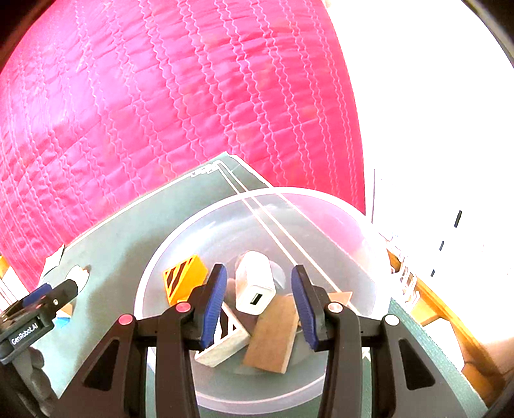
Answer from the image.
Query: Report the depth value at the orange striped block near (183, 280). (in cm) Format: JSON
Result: {"result_cm": 17}
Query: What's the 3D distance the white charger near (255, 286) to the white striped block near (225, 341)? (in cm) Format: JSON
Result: {"result_cm": 4}
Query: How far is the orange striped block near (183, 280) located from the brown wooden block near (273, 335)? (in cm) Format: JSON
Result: {"result_cm": 9}
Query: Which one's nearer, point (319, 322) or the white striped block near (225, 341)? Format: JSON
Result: {"result": "point (319, 322)"}
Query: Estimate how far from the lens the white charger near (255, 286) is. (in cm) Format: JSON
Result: {"result_cm": 13}
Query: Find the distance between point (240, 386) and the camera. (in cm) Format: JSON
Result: {"result_cm": 10}
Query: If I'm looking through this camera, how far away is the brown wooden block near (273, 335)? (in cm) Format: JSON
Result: {"result_cm": 12}
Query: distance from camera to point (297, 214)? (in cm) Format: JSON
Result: {"result_cm": 23}
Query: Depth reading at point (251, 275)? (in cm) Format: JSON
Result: {"result_cm": 13}
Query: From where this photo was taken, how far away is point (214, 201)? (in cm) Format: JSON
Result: {"result_cm": 33}
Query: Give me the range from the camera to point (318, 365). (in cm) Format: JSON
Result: {"result_cm": 10}
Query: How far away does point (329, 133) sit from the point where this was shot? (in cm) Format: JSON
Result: {"result_cm": 60}
